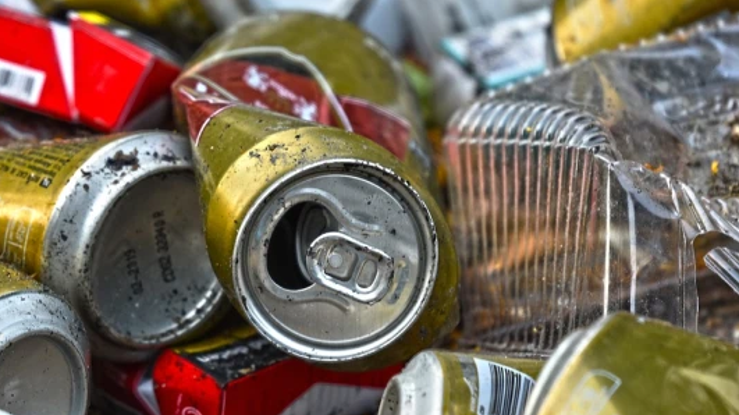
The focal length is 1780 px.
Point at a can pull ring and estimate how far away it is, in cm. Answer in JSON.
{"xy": [350, 266], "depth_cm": 42.9}
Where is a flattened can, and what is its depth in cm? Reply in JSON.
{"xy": [34, 209], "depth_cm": 45.0}
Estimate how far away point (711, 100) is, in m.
0.502
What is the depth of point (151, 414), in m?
0.472
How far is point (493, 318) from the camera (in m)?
0.501
